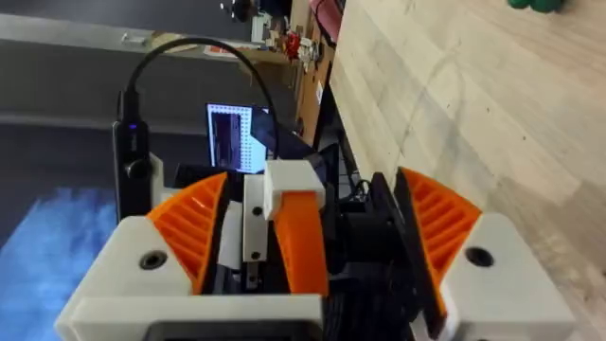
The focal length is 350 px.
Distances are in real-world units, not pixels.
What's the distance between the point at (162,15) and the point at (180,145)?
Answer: It's about 182 centimetres.
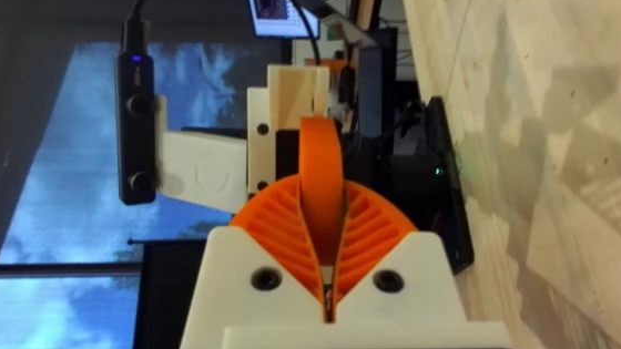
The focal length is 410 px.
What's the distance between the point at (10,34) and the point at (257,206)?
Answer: It's about 320 centimetres.
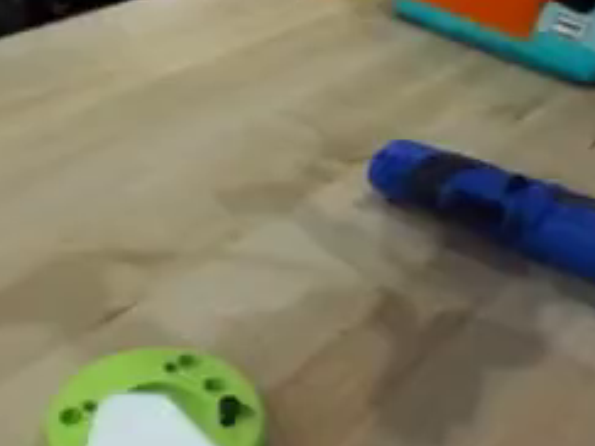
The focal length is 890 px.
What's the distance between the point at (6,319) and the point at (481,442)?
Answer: It's about 23 centimetres.
